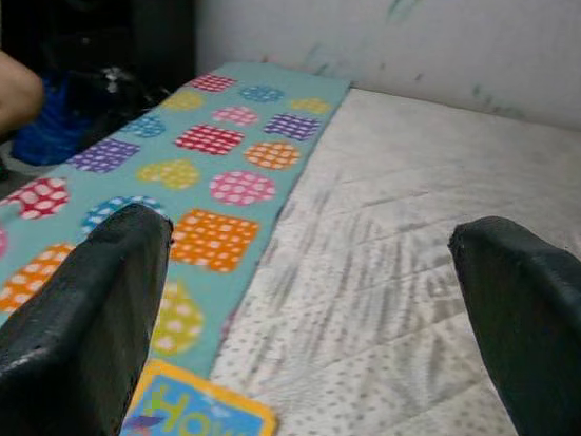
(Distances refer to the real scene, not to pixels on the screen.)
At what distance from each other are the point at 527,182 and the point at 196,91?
0.834 m

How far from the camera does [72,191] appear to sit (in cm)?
73.2

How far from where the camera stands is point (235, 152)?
0.898 metres

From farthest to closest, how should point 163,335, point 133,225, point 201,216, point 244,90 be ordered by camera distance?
point 244,90, point 201,216, point 163,335, point 133,225

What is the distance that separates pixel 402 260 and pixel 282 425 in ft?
1.087

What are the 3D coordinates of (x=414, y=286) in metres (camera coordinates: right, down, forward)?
(0.180, 0.099, 0.633)

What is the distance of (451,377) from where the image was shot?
51.2 cm

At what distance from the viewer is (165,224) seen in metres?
0.097

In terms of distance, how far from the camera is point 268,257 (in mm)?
649

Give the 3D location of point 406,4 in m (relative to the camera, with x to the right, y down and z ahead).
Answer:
(0.326, -0.599, 1.208)

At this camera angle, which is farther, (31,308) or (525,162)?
(525,162)

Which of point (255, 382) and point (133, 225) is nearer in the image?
point (133, 225)

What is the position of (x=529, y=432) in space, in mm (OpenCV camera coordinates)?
(42, 37, 77)

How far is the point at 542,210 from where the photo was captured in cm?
85.1

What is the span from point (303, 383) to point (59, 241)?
16.17 inches

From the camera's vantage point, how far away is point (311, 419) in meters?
0.452

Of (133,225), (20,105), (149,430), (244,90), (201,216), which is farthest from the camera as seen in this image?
(244,90)

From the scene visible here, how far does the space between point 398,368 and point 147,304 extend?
0.480m

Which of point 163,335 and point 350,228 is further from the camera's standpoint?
point 350,228

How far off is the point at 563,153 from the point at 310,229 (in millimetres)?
768

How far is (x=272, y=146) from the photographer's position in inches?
36.90

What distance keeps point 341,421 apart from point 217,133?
68.2 cm

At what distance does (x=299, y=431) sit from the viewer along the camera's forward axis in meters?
0.440
